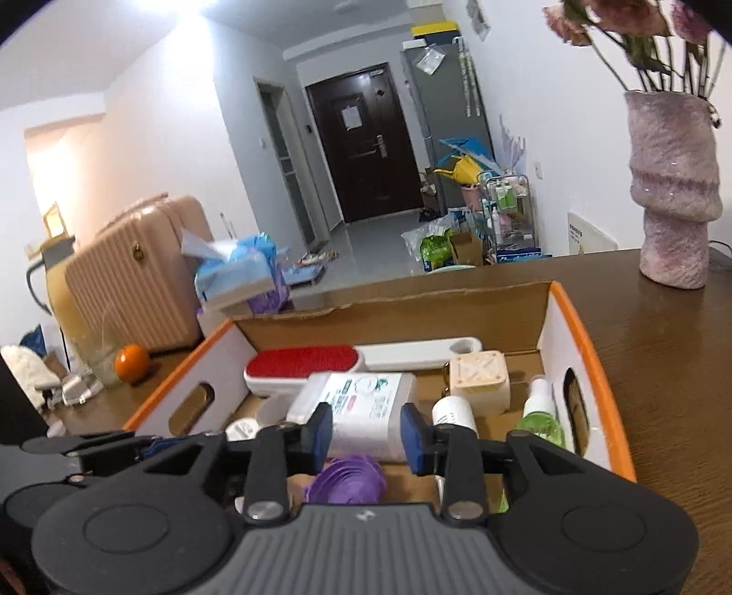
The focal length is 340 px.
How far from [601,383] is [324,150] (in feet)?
15.566

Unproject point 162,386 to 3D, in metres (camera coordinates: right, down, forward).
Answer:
(-0.181, 0.049, 0.258)

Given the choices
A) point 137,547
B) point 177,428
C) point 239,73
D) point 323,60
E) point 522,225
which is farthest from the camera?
point 323,60

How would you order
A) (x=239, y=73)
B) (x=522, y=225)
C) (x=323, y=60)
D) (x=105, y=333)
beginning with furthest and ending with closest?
(x=323, y=60)
(x=239, y=73)
(x=522, y=225)
(x=105, y=333)

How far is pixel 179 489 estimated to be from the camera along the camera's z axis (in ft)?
0.185

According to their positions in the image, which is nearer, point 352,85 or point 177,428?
point 177,428

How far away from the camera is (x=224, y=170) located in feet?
7.628

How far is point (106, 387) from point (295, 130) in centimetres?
389.6

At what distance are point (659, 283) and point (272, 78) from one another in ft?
13.401

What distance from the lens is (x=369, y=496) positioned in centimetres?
16.8

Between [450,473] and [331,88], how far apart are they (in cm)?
484.9

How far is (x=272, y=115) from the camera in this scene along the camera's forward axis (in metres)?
3.096

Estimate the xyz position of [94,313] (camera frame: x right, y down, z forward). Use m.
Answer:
(-0.496, -0.031, 0.472)

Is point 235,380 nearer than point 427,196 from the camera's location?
Yes

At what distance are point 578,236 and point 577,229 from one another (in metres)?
0.028

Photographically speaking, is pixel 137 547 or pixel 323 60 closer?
pixel 137 547

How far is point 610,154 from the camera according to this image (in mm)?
687

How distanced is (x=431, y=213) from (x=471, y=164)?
160.1 centimetres

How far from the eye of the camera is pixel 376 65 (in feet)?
11.147

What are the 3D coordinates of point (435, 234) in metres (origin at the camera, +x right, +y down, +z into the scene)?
(0.503, -0.723, 2.449)

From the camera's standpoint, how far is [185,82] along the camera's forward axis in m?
1.937

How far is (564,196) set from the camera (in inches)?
45.19

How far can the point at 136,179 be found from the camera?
94.90 inches
